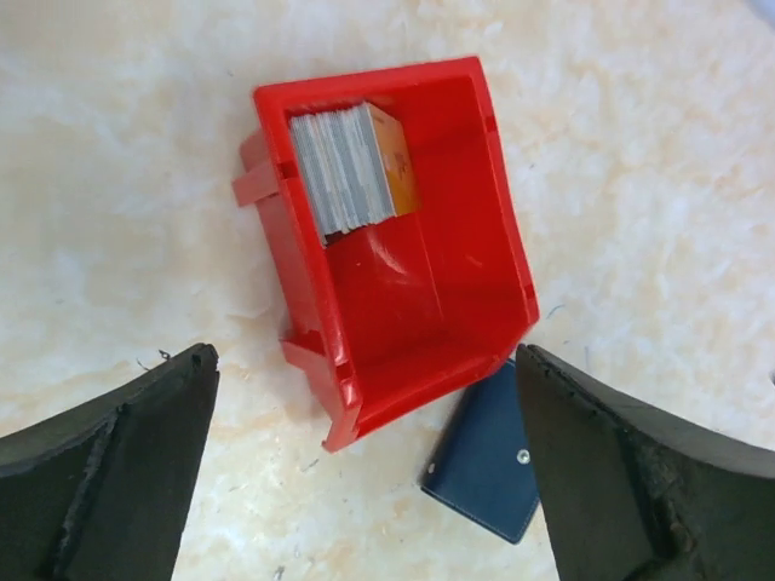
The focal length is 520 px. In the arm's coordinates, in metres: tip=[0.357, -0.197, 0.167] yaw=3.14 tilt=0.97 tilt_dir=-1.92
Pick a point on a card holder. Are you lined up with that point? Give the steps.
Card holder: pixel (478, 472)
Spot straight below the gripper: (239, 331)
Gap right in the image ≈ 0.150 m
Gap up in the image ≈ -0.093 m
Image right, in the arm's axes = (cos(yaw), sin(yaw)) = (cos(3.14), sin(3.14)) = (-1.000, 0.002)
Image up, in the arm's axes = (-sin(yaw), cos(yaw)) = (-0.002, -1.000)
Move = gap right * image right + gap up * image up = 0.150 * (-1.000, 0.002) + (-0.093) * (-0.002, -1.000) = (-0.150, 0.093) m
Goal = tip + move = (0.357, -0.197) + (-0.150, 0.093) = (0.207, -0.104) m
Distance to move = sqrt((-0.150)^2 + 0.093^2) = 0.176 m
Lined up (within 0.02 m)? 0.176 >= 0.02, so no
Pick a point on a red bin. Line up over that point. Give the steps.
Red bin: pixel (411, 299)
Spot straight below the gripper: (239, 331)
Gap right in the image ≈ 0.109 m
Gap up in the image ≈ 0.018 m
Image right, in the arm's axes = (cos(yaw), sin(yaw)) = (cos(3.14), sin(3.14)) = (-1.000, 0.002)
Image up, in the arm's axes = (-sin(yaw), cos(yaw)) = (-0.002, -1.000)
Move = gap right * image right + gap up * image up = 0.109 * (-1.000, 0.002) + 0.018 * (-0.002, -1.000) = (-0.109, -0.018) m
Goal = tip + move = (0.357, -0.197) + (-0.109, -0.018) = (0.248, -0.215) m
Distance to move = sqrt((-0.109)^2 + (-0.018)^2) = 0.110 m
Lined up before the move (within 0.02 m)? 0.110 >= 0.02, so no
